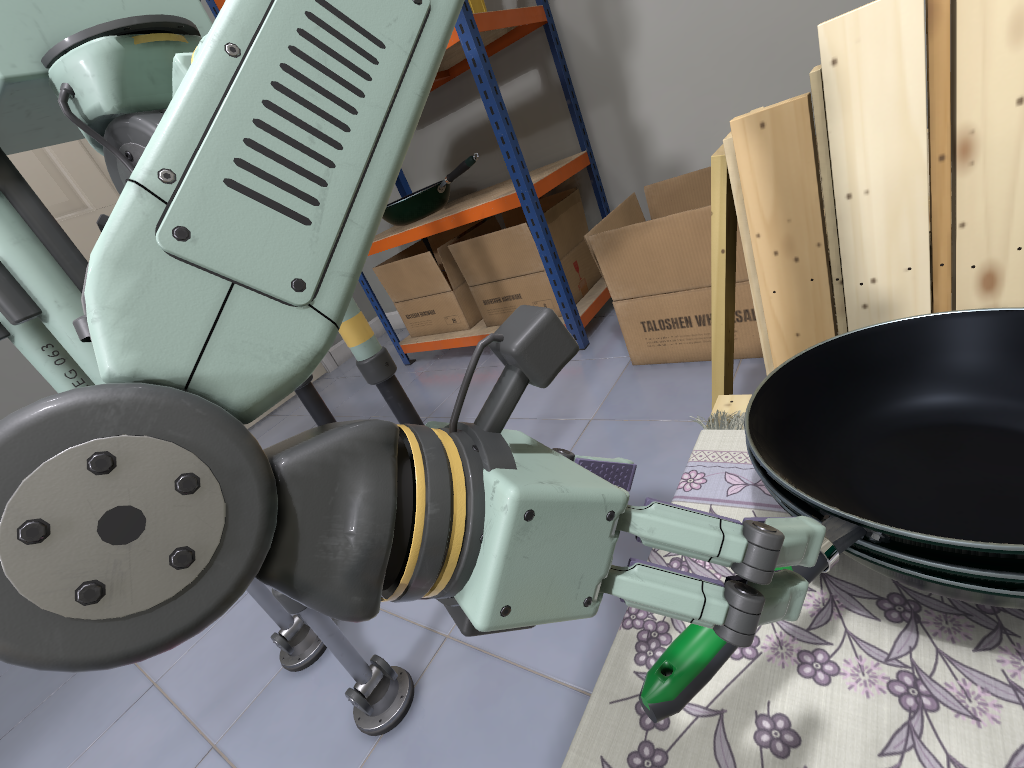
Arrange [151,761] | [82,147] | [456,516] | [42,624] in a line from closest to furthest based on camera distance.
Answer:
1. [42,624]
2. [456,516]
3. [151,761]
4. [82,147]

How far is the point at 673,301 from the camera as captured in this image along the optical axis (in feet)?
3.99

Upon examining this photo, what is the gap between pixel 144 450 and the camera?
0.388 ft

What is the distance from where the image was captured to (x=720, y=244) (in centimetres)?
70.1

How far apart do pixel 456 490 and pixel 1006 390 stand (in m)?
0.59

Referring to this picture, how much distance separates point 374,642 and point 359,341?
54.6 cm

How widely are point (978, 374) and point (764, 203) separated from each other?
290mm

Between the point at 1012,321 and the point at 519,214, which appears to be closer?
the point at 1012,321

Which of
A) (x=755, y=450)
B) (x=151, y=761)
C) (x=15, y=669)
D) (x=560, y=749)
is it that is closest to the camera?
(x=755, y=450)

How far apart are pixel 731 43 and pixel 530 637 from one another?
5.009ft

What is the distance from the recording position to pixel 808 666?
0.40 m

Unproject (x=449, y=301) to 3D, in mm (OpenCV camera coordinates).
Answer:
(-236, -311, 1876)

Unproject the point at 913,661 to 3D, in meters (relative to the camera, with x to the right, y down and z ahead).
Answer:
(0.301, 0.208, 0.373)

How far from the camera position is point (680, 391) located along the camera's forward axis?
1195mm

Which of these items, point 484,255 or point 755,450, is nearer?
point 755,450

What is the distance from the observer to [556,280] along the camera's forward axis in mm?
1501

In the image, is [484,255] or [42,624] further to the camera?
[484,255]

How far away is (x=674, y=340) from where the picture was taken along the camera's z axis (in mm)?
1276

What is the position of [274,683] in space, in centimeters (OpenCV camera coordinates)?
(-42.9, 54.0, 89.7)

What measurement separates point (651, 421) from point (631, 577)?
981 millimetres

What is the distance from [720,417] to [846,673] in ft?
1.20

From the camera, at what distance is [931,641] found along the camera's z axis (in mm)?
380

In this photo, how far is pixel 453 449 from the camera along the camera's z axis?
17.7 centimetres
